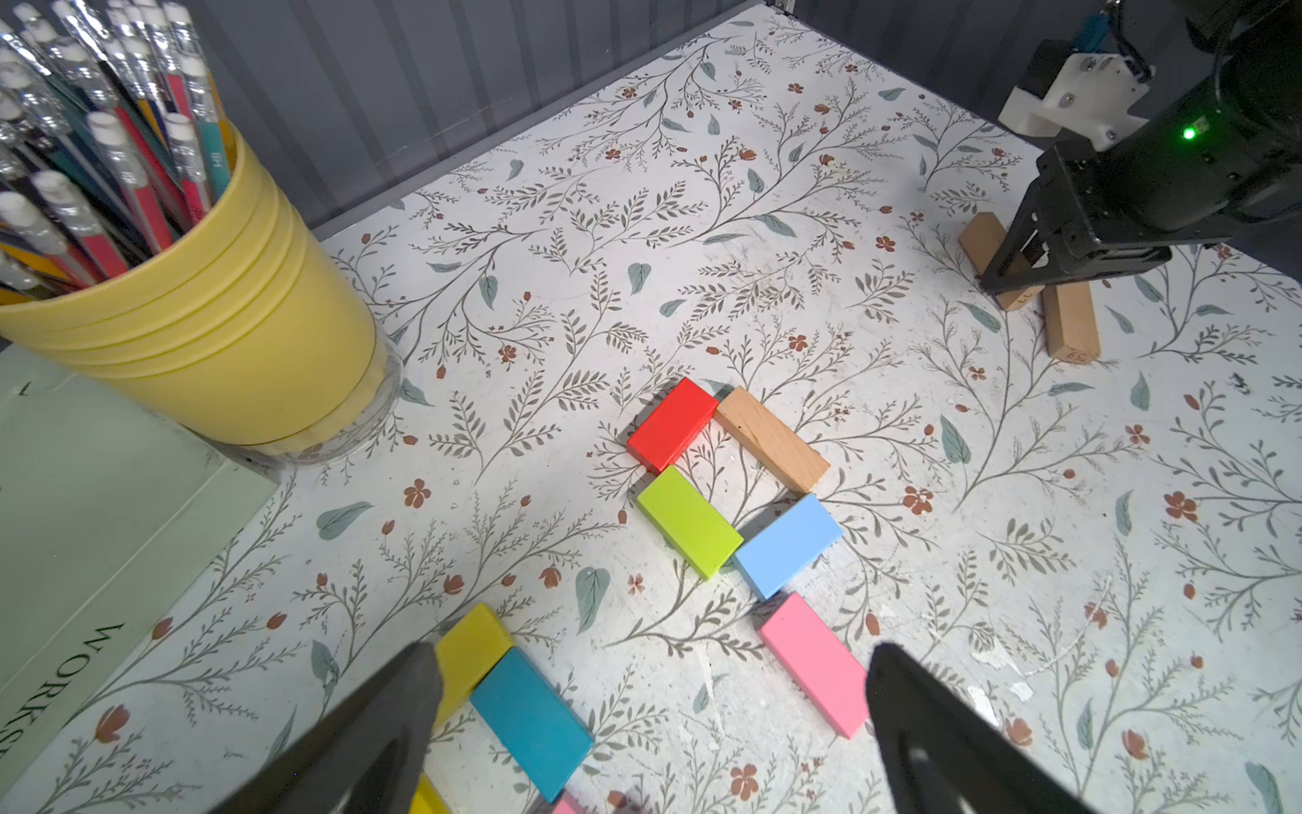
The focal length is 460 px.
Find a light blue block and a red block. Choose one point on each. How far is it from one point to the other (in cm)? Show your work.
Light blue block: pixel (788, 543), depth ~ 26.1 cm
Red block: pixel (673, 422), depth ~ 29.4 cm
Gap in the image plane ~ 9.0 cm
Depth gap = 29.4 - 26.1 = 3.3 cm
Straight-line distance = sqrt(gap in the image plane**2 + depth gap**2) = sqrt(9.0**2 + 3.3**2) = 9.6 cm
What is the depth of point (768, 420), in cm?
29.6
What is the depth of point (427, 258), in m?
0.374
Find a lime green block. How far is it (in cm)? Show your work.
Location: (689, 521)
Edges: (651, 483), (726, 562)
Apparent span = sqrt((726 - 651)**2 + (562 - 483)**2) = 109 px
Physical span ~ 6.0 cm
Depth = focal length * physical span / apparent span = 460 * 6.0 / 109 = 25.3 cm
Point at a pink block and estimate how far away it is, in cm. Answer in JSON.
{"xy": [814, 662], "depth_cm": 23.5}
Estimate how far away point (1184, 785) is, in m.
0.225
